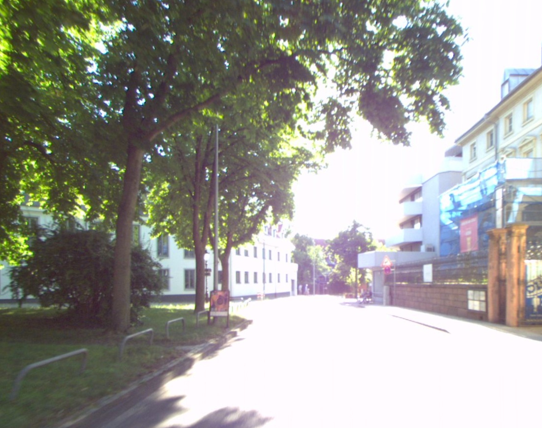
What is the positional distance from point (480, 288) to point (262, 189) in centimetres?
1442

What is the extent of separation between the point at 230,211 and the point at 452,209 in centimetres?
1338

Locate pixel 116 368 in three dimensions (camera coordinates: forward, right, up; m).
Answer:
(7.96, -2.69, -2.78)

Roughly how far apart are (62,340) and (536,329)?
46.4ft

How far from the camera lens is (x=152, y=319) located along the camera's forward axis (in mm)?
17059

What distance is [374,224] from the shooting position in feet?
173

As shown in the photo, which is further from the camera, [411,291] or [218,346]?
[411,291]

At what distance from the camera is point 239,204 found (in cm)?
2750

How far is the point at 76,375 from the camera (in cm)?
735

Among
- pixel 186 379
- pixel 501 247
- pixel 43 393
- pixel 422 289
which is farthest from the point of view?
pixel 422 289

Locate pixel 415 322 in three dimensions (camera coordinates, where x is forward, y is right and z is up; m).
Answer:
(18.55, 6.37, -4.74)

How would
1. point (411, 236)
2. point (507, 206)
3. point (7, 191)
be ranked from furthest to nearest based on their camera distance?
point (411, 236)
point (7, 191)
point (507, 206)

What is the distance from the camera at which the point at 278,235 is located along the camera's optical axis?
209 ft

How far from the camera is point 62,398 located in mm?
5998

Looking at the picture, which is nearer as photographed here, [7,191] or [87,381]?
[87,381]

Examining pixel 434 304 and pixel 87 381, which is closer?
pixel 87 381

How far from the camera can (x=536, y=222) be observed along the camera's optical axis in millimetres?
23318

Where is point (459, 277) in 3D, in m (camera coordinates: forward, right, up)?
(19.30, 8.59, -2.87)

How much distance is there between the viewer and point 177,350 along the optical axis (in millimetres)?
10728

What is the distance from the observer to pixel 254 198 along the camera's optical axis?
2822 centimetres

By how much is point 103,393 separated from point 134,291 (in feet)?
24.4

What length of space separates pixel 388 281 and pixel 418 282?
7.93m

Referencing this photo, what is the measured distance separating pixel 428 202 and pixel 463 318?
27.0m
